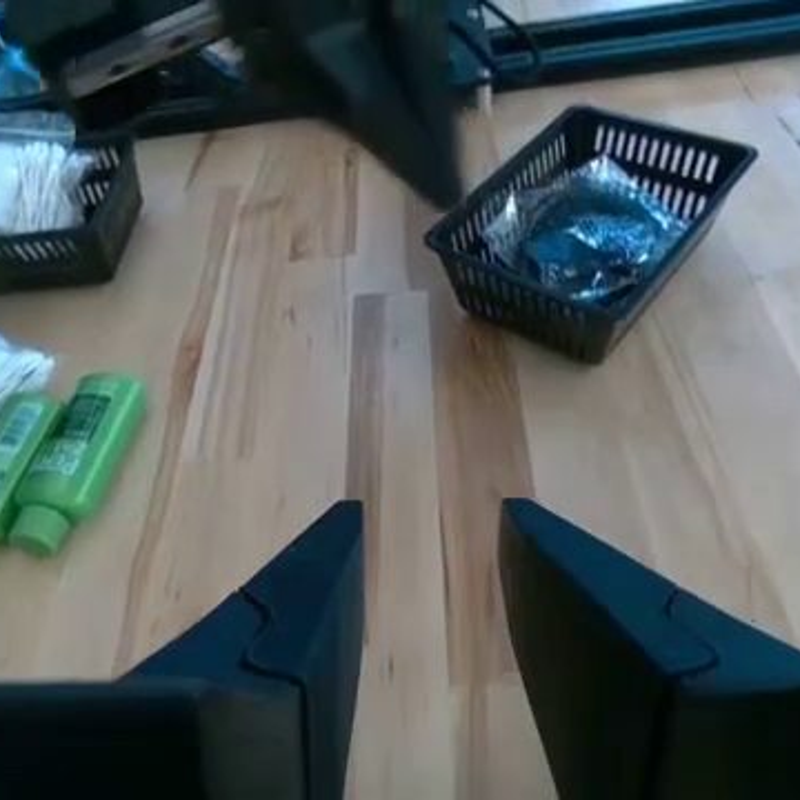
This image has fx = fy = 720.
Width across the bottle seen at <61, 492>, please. 3.7 centimeters.
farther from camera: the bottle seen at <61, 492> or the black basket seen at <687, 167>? The black basket.
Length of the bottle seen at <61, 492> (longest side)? 9.9 centimeters.
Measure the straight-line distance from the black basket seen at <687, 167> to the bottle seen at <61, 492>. 37.4 centimeters.
